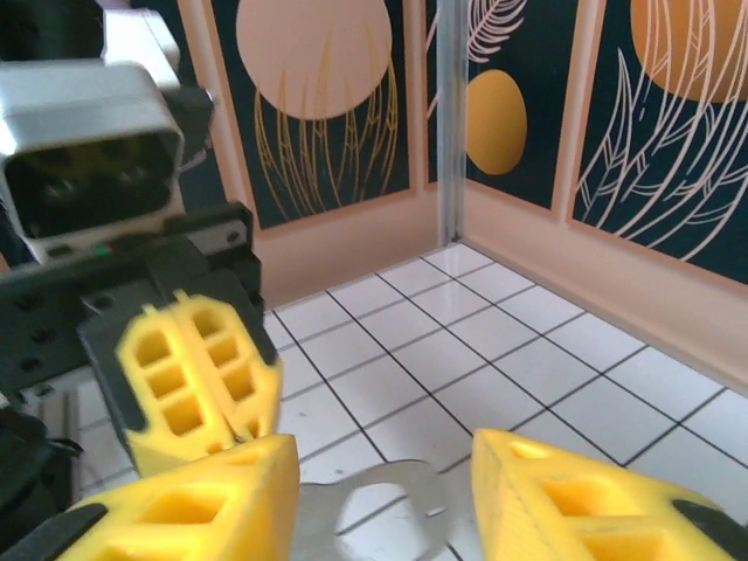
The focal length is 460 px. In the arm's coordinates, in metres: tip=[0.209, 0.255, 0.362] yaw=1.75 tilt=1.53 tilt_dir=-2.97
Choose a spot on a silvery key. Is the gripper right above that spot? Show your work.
Silvery key: pixel (374, 514)
Where the gripper would land: below the picture
Gap right in the picture ≈ -0.022 m
Gap up in the picture ≈ 0.223 m
Picture right, in the arm's axes = (cos(yaw), sin(yaw)) = (cos(1.75), sin(1.75)) = (-0.178, 0.984)
Picture up, in the arm's axes = (-sin(yaw), cos(yaw)) = (-0.984, -0.178)
Move = gap right × picture right + gap up × picture up = -0.022 × (-0.178, 0.984) + 0.223 × (-0.984, -0.178) = (-0.216, -0.061) m
Target = tip + move = (0.209, 0.255) + (-0.216, -0.061) = (-0.007, 0.194) m
Length of the move = √((-0.216)² + (-0.061)²) = 0.224 m
Lined up (within 0.02 m)? 0.224 ≥ 0.02, so no
